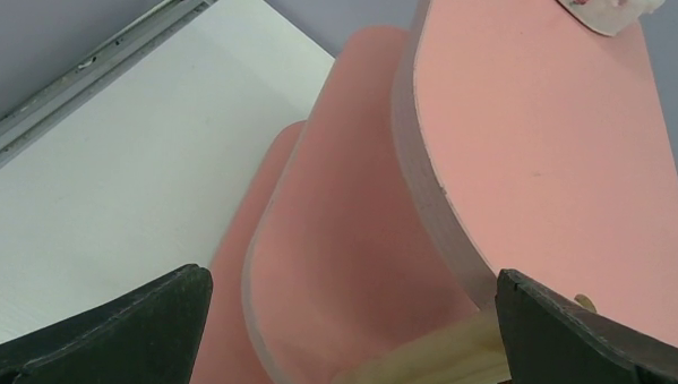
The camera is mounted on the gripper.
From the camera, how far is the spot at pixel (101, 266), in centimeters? 44.4 cm.
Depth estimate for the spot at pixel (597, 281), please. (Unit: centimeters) 17.7 cm.
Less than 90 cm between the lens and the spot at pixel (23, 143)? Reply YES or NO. YES.
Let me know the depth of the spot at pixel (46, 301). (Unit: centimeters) 41.0 cm.
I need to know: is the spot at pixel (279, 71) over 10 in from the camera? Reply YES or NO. YES.
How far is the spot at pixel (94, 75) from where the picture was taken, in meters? 0.556 m.
